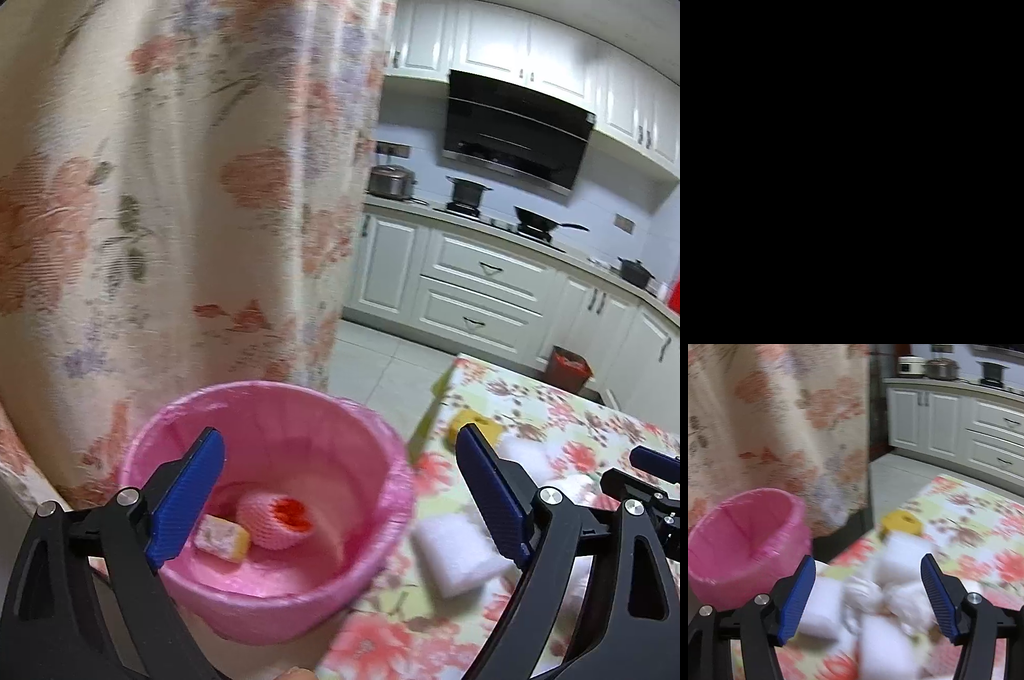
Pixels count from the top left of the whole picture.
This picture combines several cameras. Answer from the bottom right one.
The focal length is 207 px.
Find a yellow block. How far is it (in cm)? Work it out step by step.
Pixel: (901, 521)
Endpoints: (880, 525), (920, 521)
Apparent size = sqrt((920 - 880)**2 + (525 - 521)**2) = 40 px
Actual size ~ 6.7 cm
Distance = focal length * actual size / apparent size = 207 * 6.7 / 40 = 34.7 cm
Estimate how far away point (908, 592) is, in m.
0.200
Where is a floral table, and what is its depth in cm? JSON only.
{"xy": [1020, 554], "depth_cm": 28.3}
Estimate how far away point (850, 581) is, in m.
0.239
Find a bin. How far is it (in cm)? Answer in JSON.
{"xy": [734, 581], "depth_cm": 20.8}
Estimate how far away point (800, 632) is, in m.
0.227
